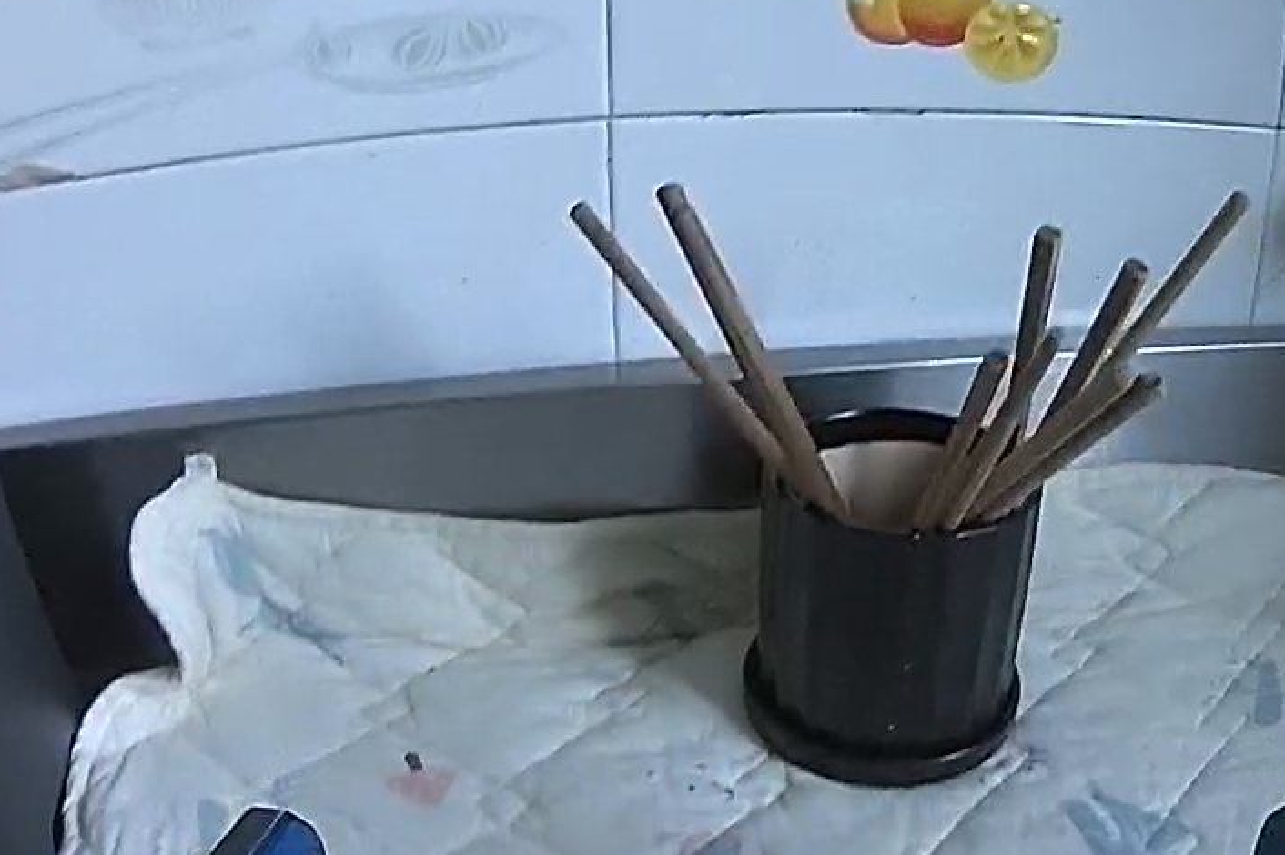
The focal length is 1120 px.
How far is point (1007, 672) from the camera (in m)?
0.433
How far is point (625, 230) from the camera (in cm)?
46.6
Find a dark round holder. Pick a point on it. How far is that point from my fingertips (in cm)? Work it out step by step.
Where the fingertips would meet: at (783, 774), depth ≈ 13.1 cm
Dark round holder: at (878, 668), depth ≈ 40.3 cm
Forward = object depth - fingertip depth = 40.3 - 13.1 = 27.2 cm
Right of the fingertips ≈ 3.4 cm
Down from the fingertips ≈ 3.3 cm
Straight-line distance = sqrt(forward^2 + right^2 + down^2) = sqrt(27.2^2 + 3.4^2 + 3.3^2) = 27.6 cm
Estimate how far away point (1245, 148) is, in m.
0.516
